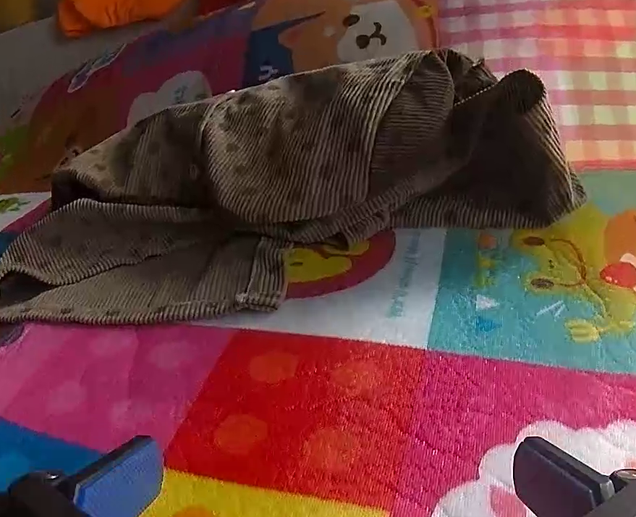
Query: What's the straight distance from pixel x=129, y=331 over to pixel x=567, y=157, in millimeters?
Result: 317
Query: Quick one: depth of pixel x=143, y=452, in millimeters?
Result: 113
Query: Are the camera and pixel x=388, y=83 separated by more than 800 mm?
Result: nope
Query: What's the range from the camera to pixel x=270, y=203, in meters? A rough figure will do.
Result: 0.34
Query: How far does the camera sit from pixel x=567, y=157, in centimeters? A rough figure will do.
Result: 36
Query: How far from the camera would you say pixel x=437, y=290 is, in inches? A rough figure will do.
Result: 12
